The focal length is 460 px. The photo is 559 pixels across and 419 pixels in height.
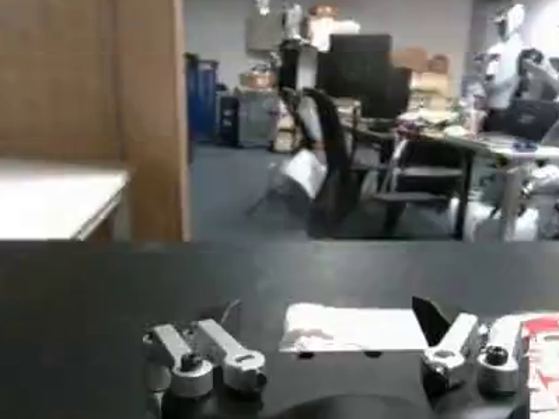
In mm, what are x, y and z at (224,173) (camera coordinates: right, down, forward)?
(-562, -383, 4871)

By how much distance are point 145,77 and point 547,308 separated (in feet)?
3.251

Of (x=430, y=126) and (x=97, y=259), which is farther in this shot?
(x=430, y=126)

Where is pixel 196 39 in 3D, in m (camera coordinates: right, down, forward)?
(-1.182, -2.444, 6.674)

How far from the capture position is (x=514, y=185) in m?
1.812

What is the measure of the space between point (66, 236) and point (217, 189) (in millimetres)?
3571

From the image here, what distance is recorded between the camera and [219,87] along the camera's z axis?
679.9cm

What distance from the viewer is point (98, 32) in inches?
49.66

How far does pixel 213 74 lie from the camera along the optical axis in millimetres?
6577

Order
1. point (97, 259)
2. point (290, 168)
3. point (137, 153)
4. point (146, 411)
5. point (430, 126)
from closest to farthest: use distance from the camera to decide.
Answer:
point (146, 411) → point (97, 259) → point (137, 153) → point (430, 126) → point (290, 168)

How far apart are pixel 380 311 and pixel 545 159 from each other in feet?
4.764

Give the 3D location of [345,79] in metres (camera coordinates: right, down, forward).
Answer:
(0.354, -0.696, 2.437)

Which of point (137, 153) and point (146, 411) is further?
point (137, 153)

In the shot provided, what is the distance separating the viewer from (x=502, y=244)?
0.658m

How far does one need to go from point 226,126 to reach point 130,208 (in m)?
5.500

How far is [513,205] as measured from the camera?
183.5 cm

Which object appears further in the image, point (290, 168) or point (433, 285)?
point (290, 168)

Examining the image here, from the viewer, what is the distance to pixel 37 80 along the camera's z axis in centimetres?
126.9

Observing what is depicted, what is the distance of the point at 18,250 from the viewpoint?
60.5 cm

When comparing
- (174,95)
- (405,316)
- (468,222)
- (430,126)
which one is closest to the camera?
(405,316)

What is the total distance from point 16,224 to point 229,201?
3.203m

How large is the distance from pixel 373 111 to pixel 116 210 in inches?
67.03

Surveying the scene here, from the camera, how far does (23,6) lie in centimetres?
122.3
